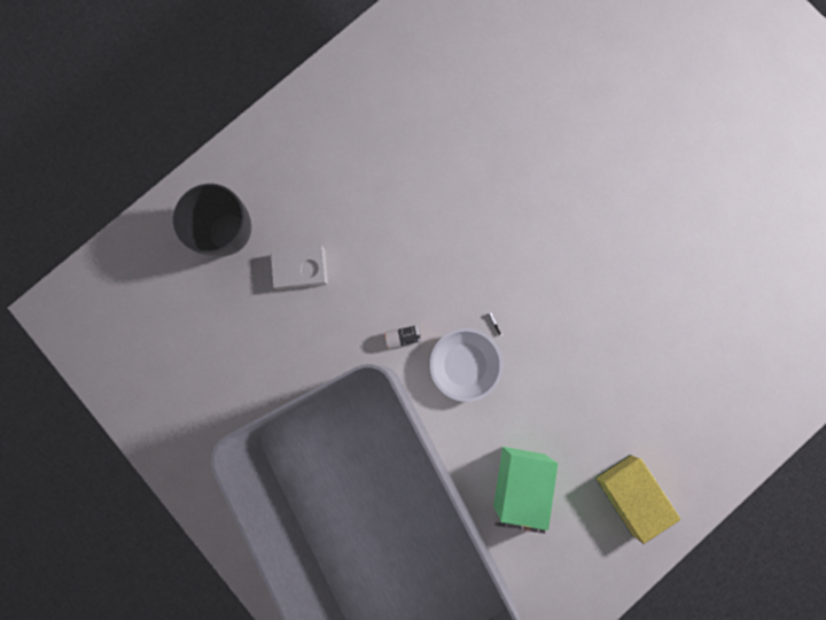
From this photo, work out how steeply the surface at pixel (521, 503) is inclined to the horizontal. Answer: 0°
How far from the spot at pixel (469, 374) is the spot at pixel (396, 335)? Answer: 123 millimeters
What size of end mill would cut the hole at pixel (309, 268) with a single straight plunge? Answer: 27 millimeters
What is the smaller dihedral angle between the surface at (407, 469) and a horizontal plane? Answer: 0°
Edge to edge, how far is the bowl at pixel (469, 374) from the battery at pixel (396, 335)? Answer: 23 millimeters
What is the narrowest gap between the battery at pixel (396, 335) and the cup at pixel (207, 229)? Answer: 238 millimeters
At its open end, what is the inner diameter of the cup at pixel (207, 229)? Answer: 93 millimeters
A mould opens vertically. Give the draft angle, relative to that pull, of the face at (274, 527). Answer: 0°
